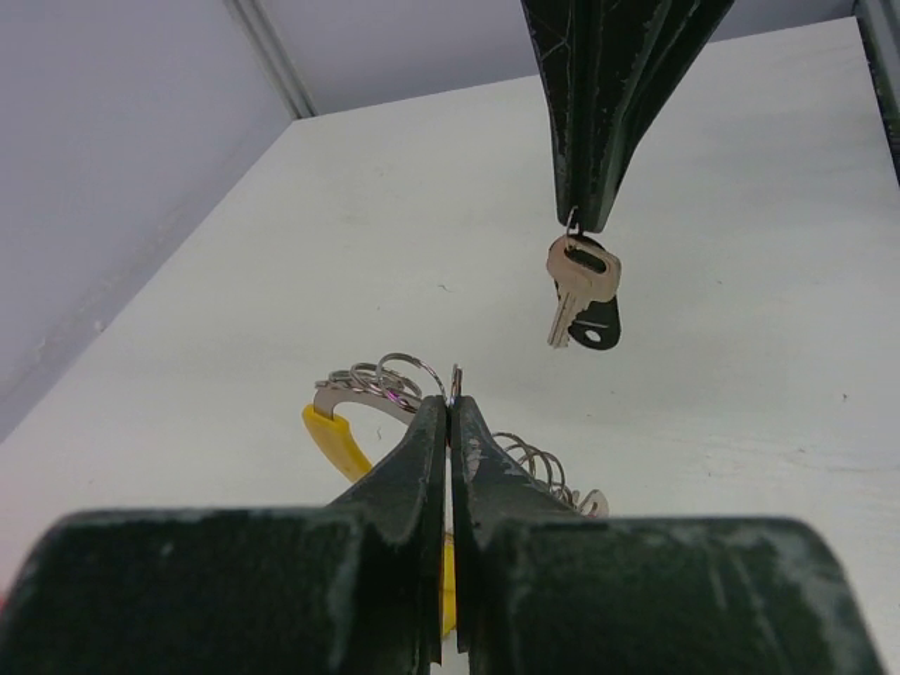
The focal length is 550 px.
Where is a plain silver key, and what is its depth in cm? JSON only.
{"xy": [582, 284], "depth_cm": 17.5}
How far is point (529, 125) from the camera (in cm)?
57.8
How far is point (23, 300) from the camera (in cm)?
53.3
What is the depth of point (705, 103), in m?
0.502
